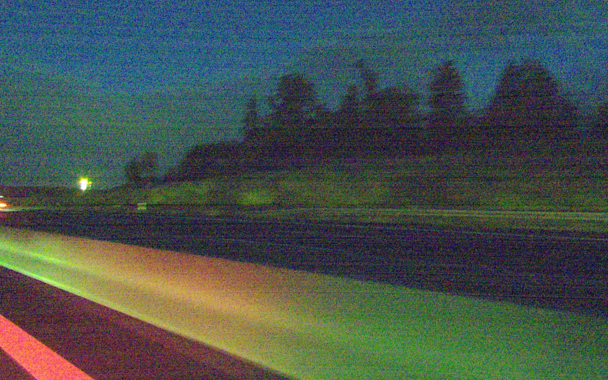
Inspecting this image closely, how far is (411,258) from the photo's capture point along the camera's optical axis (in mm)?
9825

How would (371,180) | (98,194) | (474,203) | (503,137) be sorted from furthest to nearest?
(98,194) > (503,137) > (371,180) > (474,203)

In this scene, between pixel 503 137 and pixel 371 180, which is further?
pixel 503 137

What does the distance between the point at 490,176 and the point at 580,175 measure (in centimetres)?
463

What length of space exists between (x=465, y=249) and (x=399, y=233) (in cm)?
442

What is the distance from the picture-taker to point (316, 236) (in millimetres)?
15214

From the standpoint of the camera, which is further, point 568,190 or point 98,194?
point 98,194

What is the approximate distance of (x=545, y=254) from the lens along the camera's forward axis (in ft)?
34.2

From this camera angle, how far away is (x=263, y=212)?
28536mm

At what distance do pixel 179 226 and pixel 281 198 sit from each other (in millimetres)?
13964

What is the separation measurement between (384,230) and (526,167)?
43.8 ft

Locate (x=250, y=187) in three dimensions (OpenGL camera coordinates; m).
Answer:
(-5.45, 0.21, -39.27)

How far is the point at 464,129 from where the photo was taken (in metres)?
43.5

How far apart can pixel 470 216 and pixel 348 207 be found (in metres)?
10.4

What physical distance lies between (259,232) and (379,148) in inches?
1455

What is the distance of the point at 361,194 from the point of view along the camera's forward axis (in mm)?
29435

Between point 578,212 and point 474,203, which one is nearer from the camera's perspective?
point 578,212

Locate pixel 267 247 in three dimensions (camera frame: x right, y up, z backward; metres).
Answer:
(-1.15, -1.75, -12.12)

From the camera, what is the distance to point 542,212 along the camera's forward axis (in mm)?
17722

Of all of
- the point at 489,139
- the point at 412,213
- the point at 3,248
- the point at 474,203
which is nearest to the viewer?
the point at 3,248

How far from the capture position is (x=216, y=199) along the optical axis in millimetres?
40085

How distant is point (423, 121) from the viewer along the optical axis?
164ft

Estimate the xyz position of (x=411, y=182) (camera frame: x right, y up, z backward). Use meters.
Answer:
(7.77, 0.51, -28.53)
